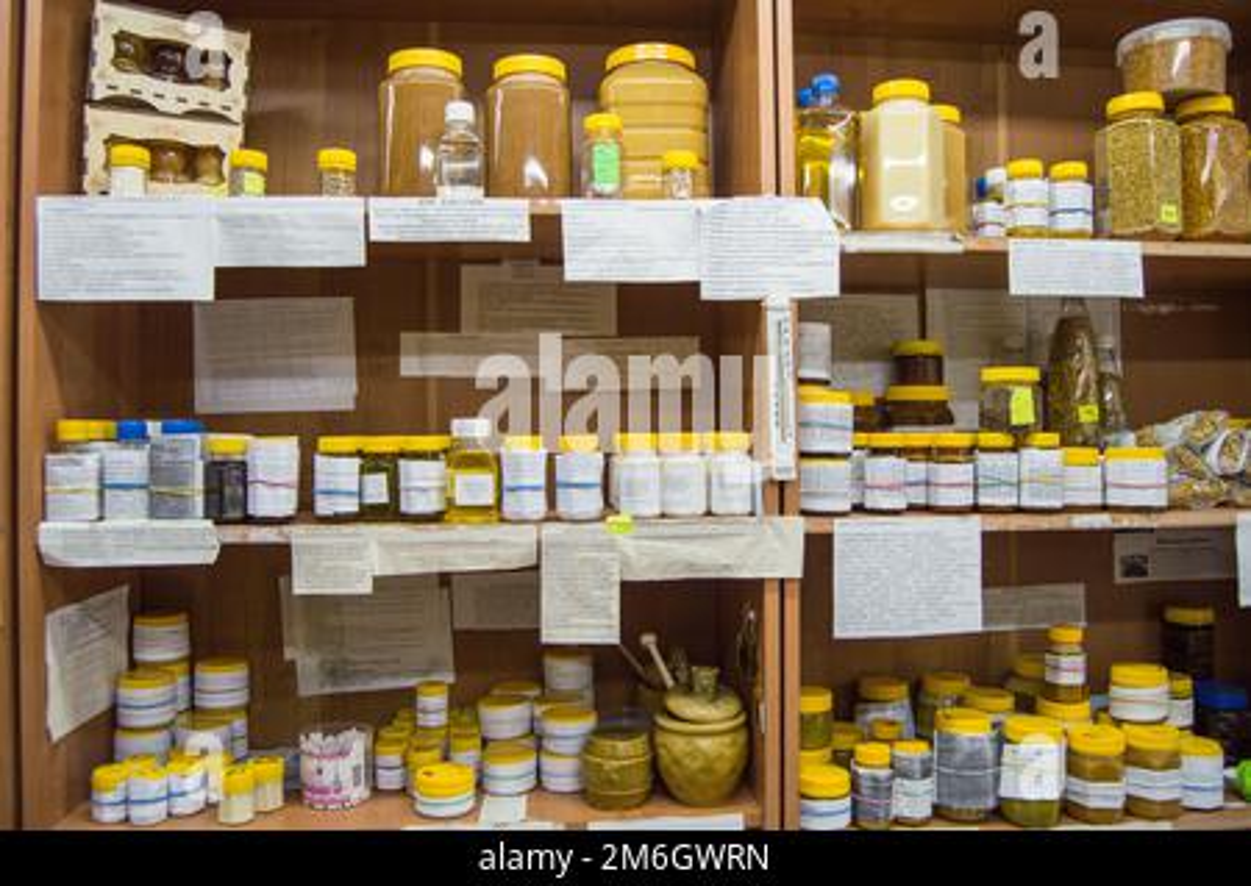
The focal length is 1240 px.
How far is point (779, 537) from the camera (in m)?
1.711
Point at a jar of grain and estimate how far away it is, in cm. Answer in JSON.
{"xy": [1138, 170], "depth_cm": 183.8}
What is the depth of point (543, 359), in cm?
202.0
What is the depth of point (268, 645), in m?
1.998
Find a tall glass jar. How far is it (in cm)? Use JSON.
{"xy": [529, 129], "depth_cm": 178.9}
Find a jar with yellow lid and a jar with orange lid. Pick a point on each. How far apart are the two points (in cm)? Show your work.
Jar with yellow lid: at (902, 159), depth ~ 179.7 cm
Jar with orange lid: at (415, 118), depth ~ 179.0 cm
Gap across the image ~ 70.4 cm
Depth gap = 179.7 - 179.0 = 0.7 cm
Total distance = sqrt(gap across the image**2 + depth gap**2) = sqrt(70.4**2 + 0.7**2) = 70.4 cm
